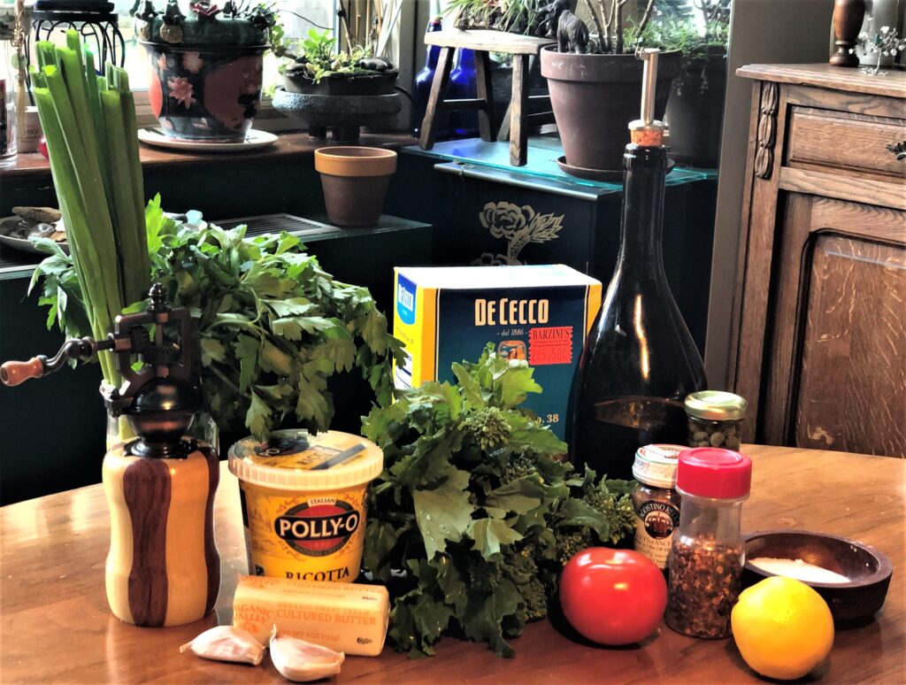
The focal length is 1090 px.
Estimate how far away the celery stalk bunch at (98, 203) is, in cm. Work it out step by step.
Edge pixels: (67, 31), (128, 306)
Actual span ≈ 22.0 cm
Span in pixels = sqrt((128 - 67)^2 + (306 - 31)^2) = 282 px
Depth = focal length * actual span / span in pixels = 1090 * 22.0 / 282 = 85.0 cm
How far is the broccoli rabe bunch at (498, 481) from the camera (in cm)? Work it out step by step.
Edge pixels: (490, 342), (490, 647)
Actual span ≈ 23.6 cm
Span in pixels = 647 - 342 = 305 px
Depth = focal length * actual span / span in pixels = 1090 * 23.6 / 305 = 84.3 cm
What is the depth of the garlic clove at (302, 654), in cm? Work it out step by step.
Edge pixels: (268, 641), (341, 669)
Actual span ≈ 5.4 cm
Span in pixels = sqrt((341 - 268)^2 + (669 - 641)^2) = 78 px
Depth = focal length * actual span / span in pixels = 1090 * 5.4 / 78 = 75.5 cm
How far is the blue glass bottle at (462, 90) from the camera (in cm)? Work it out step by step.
Edge pixels: (461, 48), (465, 137)
Actual span ≈ 22.6 cm
Span in pixels = sqrt((465 - 461)^2 + (137 - 48)^2) = 89 px
Depth = focal length * actual span / span in pixels = 1090 * 22.6 / 89 = 276.8 cm
